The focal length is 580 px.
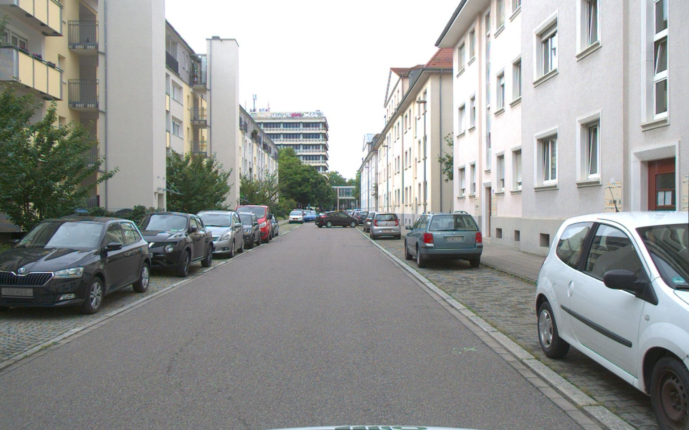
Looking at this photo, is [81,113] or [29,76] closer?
[29,76]

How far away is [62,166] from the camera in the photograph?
64.0ft

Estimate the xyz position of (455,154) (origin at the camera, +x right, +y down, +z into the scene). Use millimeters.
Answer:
(5724, -2963, 31591)

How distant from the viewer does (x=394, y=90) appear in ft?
190

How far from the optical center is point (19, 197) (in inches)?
759

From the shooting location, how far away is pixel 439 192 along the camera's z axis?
38.4 meters

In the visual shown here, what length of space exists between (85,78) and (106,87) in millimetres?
4366

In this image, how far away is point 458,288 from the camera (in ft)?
37.6

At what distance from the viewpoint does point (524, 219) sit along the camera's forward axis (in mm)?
18950

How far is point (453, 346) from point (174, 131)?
4525cm

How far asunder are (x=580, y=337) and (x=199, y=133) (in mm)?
53797

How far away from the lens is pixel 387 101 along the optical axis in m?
64.5

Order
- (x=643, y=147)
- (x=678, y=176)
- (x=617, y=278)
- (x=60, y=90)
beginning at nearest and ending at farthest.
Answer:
1. (x=617, y=278)
2. (x=678, y=176)
3. (x=643, y=147)
4. (x=60, y=90)

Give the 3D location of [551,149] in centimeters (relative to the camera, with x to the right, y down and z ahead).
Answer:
(601, -176, 1729)

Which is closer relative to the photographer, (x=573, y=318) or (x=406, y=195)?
(x=573, y=318)

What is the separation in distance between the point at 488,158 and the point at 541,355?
20.4 meters

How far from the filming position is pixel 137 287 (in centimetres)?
1166

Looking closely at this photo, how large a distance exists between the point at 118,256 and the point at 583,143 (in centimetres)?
1127

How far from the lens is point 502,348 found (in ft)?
21.7

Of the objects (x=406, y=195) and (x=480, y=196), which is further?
(x=406, y=195)

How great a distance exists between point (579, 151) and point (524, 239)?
4738 millimetres

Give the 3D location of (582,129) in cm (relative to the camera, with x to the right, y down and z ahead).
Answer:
(594, -198, 1478)

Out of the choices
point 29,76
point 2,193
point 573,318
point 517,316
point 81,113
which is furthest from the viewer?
point 81,113
